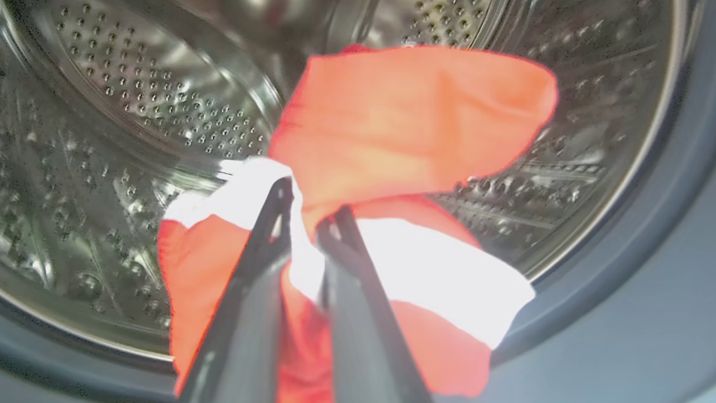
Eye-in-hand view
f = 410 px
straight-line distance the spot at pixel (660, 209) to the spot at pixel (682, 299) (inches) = 1.5
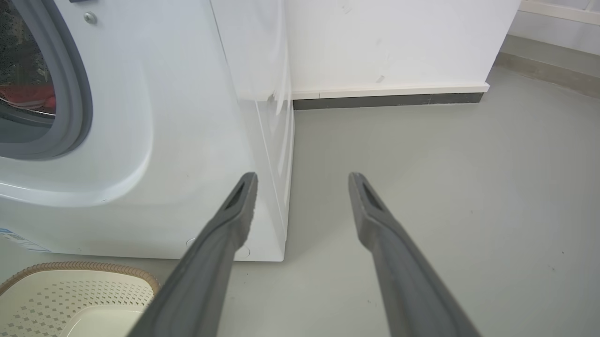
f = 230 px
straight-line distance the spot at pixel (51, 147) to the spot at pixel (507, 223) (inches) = 32.5
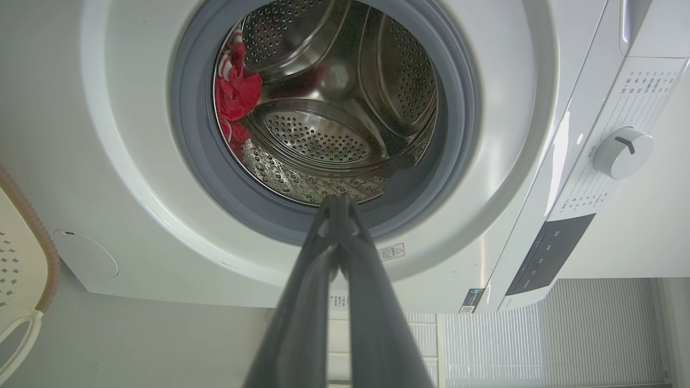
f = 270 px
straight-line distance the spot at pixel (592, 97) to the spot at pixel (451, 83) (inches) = 5.7
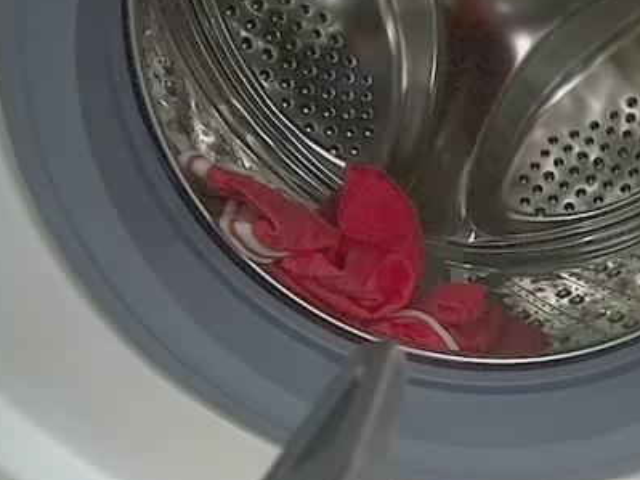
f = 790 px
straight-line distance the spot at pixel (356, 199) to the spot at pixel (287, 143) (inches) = 8.8
